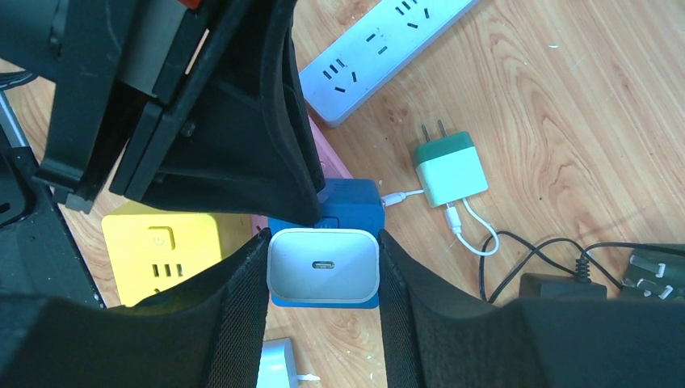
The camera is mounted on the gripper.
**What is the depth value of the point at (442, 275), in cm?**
about 26.6 centimeters

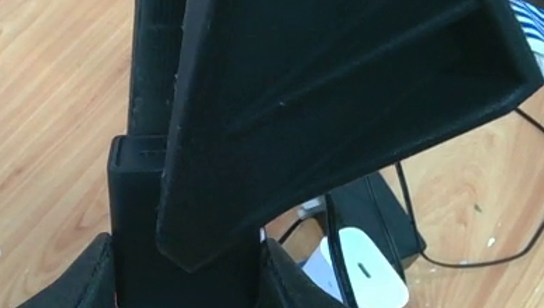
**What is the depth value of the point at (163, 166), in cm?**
about 13.1 centimeters

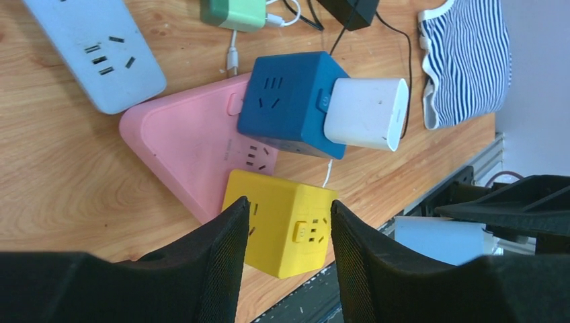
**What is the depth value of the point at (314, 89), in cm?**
about 17.7 centimeters

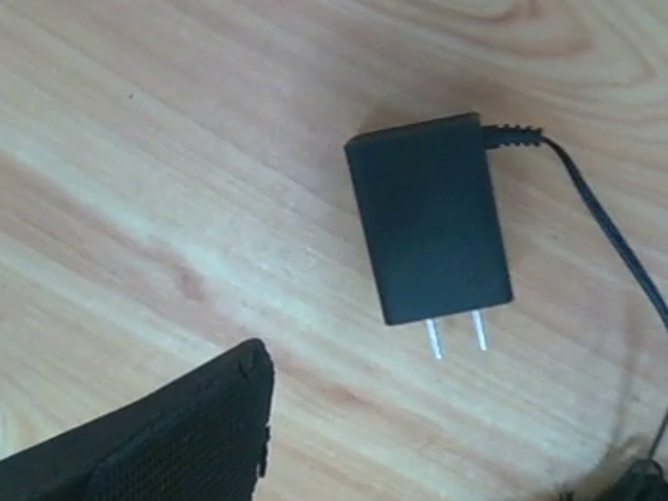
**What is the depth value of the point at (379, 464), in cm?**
about 25.1 centimeters

